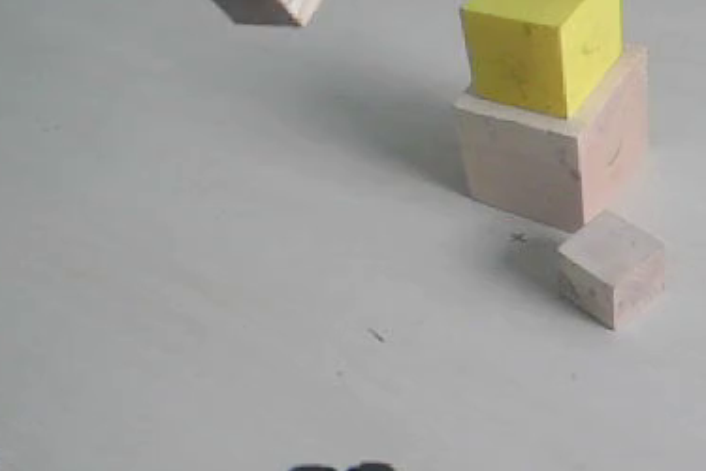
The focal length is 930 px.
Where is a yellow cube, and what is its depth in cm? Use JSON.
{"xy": [545, 19], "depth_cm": 46.5}
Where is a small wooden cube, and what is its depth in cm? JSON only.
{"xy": [610, 264], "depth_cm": 48.3}
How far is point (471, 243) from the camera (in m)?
0.571
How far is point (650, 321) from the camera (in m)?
0.501
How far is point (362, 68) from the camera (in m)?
0.713
